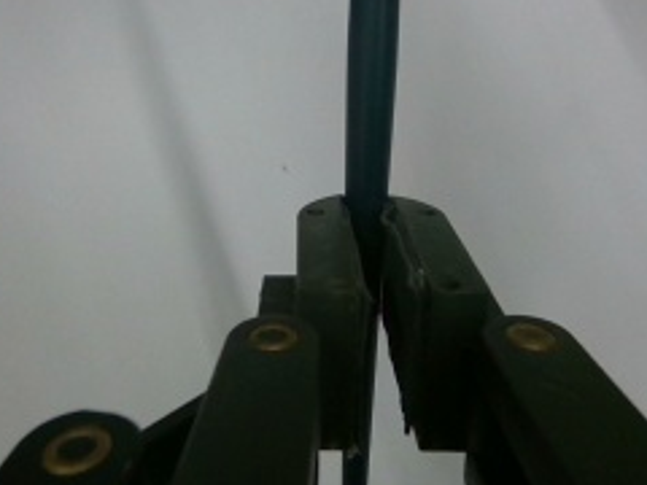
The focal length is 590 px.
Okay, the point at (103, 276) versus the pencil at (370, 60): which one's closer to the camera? The pencil at (370, 60) sits closer.
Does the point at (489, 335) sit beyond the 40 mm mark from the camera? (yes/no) Yes.
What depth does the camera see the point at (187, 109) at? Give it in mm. 180 mm or so.
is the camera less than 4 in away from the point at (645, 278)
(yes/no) No.
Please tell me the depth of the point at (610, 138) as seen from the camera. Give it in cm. Estimated at 18.6 cm.
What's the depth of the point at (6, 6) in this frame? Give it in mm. Looks like 182 mm.
